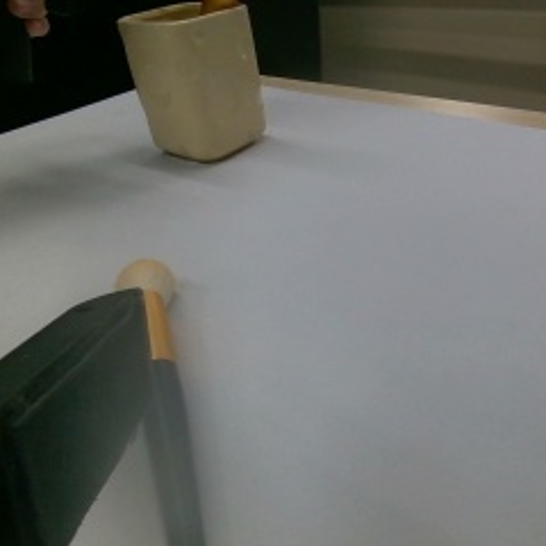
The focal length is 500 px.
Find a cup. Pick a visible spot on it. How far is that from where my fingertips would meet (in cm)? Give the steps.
Where the fingertips would meet: pixel (383, 301), depth ≈ 11.2 cm
Cup: pixel (189, 51), depth ≈ 35.6 cm
Forward = object depth - fingertip depth = 35.6 - 11.2 = 24.4 cm
Right of the fingertips ≈ -12.1 cm
Down from the fingertips ≈ -16.6 cm
Total distance = √(forward² + right² + down²) = √(24.4² + (-12.1)² + (-16.6)²) = 31.9 cm
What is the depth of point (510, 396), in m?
0.195
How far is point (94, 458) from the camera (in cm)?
6.9
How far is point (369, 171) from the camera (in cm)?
37.2
